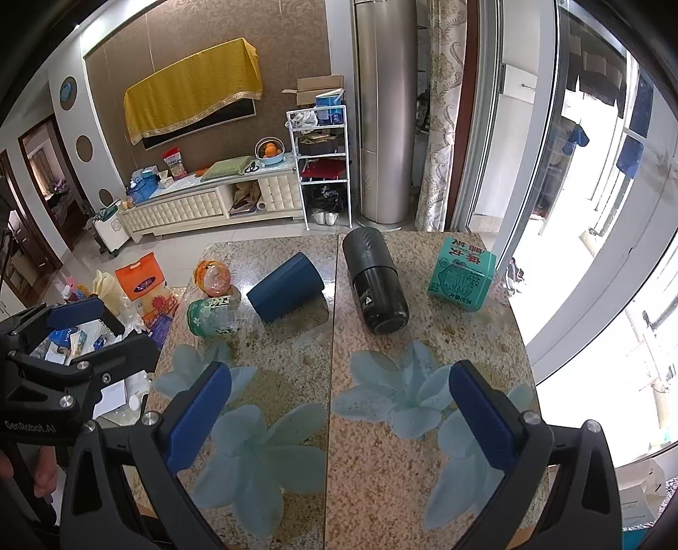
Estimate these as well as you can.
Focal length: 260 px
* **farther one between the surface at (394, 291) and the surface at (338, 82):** surface at (338, 82)
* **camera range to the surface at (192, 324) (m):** 0.368
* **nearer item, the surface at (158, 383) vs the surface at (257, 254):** surface at (158, 383)
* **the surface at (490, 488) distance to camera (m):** 0.226
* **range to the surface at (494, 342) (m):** 0.369
